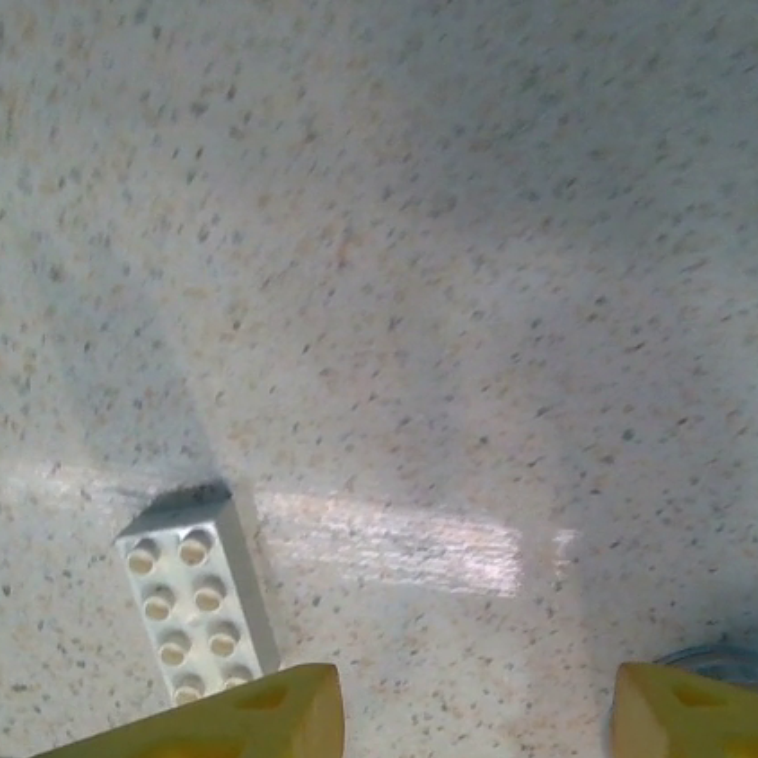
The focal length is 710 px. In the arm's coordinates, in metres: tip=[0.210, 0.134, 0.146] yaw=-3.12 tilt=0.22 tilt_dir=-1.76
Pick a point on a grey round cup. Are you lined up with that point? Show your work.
Grey round cup: pixel (721, 663)
Where the gripper would land: (455, 444)
Gap right in the picture ≈ 0.090 m
Gap up in the picture ≈ -0.078 m
Picture right, in the arm's axes = (cos(yaw), sin(yaw)) = (cos(-3.12), sin(-3.12)) = (-1.000, -0.022)
Picture up, in the arm's axes = (-sin(yaw), cos(yaw)) = (0.022, -1.000)
Move = gap right * picture right + gap up * picture up = 0.090 * (-1.000, -0.022) + (-0.078) * (0.022, -1.000) = (-0.092, 0.076) m
Goal = tip + move = (0.210, 0.134) + (-0.092, 0.076) = (0.118, 0.210) m
Length of the move = sqrt((-0.092)^2 + 0.076^2) = 0.119 m
Lined up (within 0.02 m)? 0.119 >= 0.02, so no
